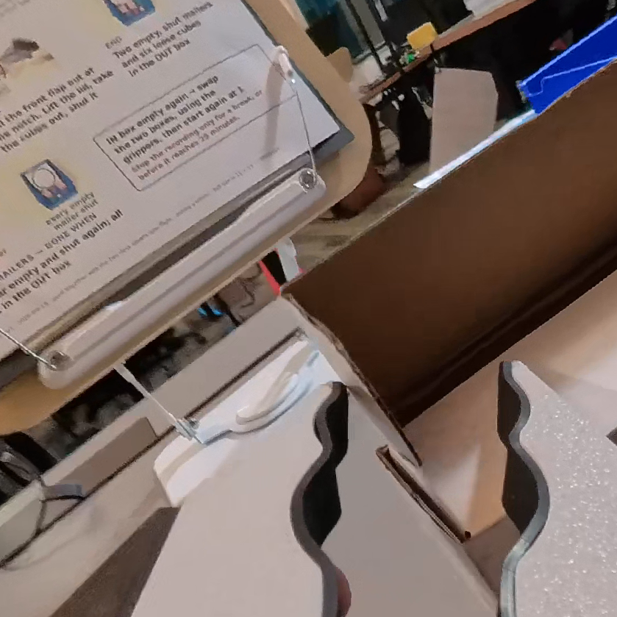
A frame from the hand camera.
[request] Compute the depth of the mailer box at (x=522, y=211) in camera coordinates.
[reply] 165mm
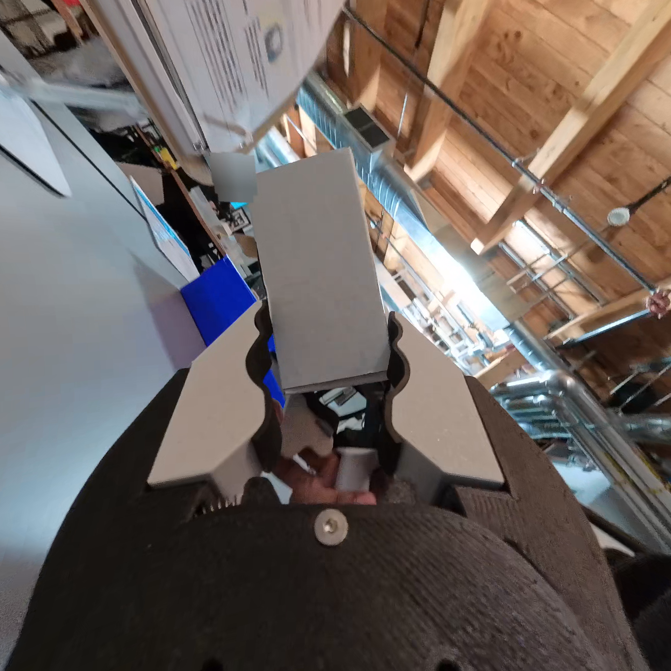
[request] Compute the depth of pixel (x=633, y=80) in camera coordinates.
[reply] 1609mm
